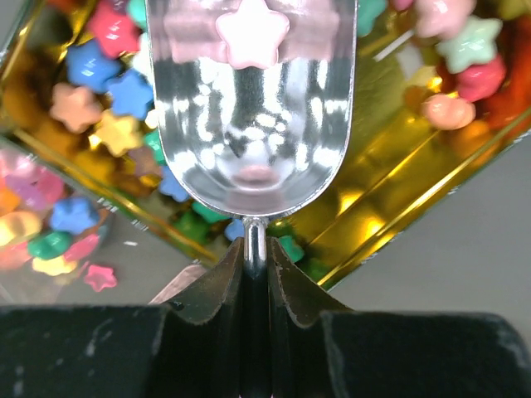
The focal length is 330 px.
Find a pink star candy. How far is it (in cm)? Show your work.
Position in the image: (253, 31)
Edge pixels: (220, 34), (285, 34)
Size in the image = 285 - 220 = 65 px
Real size ~ 2.0 cm
Depth = focal length * real size / size in the image = 330 * 2.0 / 65 = 10.2 cm
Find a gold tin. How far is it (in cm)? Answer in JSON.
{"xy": [401, 166], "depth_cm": 18.1}
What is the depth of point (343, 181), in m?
0.19
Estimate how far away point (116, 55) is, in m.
0.15
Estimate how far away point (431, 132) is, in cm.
17.4
